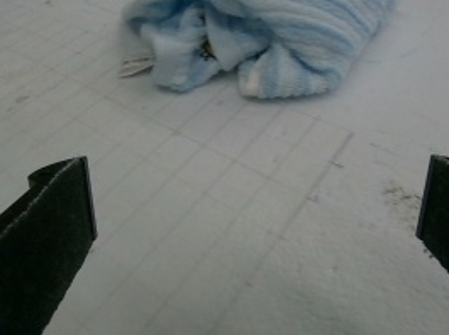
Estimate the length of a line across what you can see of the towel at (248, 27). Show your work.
Physical size ≈ 18.2 cm
Endpoints: (122, 27), (380, 27)
Apparent size = 380 - 122 = 258 px
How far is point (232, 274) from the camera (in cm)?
14.2
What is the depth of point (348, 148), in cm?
18.0
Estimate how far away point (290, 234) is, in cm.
15.2
